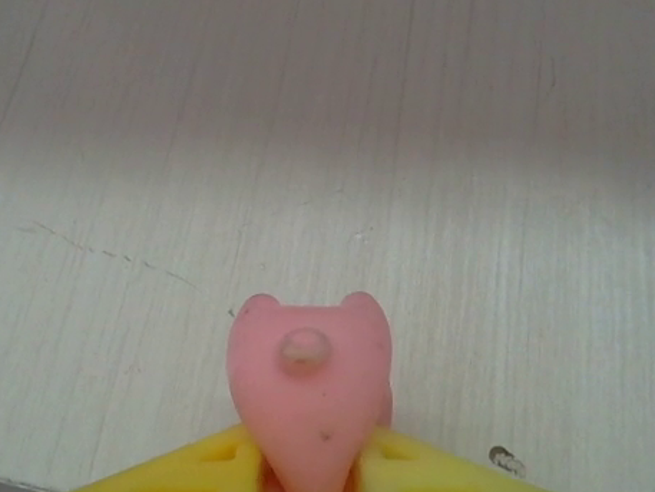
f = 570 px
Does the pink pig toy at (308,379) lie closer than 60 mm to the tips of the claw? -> Yep.
